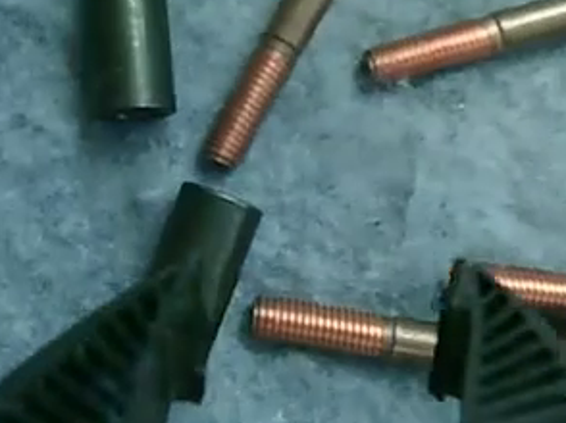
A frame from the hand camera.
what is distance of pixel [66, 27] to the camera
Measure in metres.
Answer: Maybe 0.186 metres.
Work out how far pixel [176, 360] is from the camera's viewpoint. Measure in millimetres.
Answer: It's about 117 millimetres away.
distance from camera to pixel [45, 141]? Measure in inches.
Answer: Its depth is about 7.3 inches.
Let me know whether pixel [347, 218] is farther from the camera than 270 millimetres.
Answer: no
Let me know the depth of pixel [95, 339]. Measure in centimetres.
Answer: Approximately 10.8 centimetres.
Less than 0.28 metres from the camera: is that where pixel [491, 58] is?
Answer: yes
